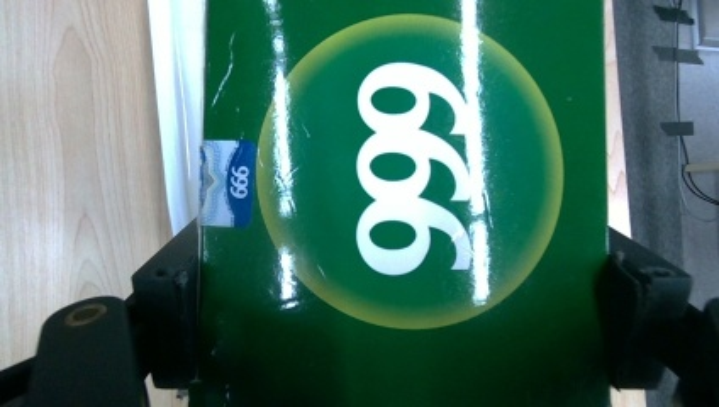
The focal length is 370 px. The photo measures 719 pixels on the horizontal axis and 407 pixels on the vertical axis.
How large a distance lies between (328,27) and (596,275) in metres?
0.072

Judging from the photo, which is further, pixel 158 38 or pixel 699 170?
pixel 699 170

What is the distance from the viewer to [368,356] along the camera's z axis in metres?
0.072

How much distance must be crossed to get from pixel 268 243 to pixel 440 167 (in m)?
0.036

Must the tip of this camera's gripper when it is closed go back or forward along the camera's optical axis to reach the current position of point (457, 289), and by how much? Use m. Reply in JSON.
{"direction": "back", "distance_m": 0.040}

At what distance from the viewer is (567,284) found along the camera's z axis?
0.239 feet

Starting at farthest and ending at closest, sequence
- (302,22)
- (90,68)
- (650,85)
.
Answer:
(650,85), (90,68), (302,22)

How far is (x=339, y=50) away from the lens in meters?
0.071

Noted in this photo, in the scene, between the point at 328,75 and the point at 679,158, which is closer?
the point at 328,75

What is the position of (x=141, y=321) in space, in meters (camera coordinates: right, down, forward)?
(-0.040, 0.022, 0.067)

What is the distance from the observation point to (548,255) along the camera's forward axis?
7.3 centimetres

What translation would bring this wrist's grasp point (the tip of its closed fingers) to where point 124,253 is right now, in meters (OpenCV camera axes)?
(-0.171, 0.028, 0.141)

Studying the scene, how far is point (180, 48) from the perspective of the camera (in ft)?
0.872

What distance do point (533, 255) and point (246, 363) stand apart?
6.0cm

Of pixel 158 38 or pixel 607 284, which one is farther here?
pixel 158 38

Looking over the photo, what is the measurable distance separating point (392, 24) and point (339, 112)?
0.065 feet

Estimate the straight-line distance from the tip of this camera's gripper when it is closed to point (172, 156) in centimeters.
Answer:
21.1

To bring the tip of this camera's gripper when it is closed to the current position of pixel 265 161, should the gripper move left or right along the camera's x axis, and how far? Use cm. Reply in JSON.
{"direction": "left", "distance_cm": 2.7}

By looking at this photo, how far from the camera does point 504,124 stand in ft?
0.236

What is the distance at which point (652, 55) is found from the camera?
3.909ft

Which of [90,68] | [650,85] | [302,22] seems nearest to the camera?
[302,22]

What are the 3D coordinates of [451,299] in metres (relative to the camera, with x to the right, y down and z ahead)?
(0.018, 0.019, 0.072)

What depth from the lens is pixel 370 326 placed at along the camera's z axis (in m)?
0.072

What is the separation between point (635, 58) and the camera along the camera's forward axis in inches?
46.10

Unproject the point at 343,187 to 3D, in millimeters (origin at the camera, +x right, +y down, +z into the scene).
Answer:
(-3, -3, 71)
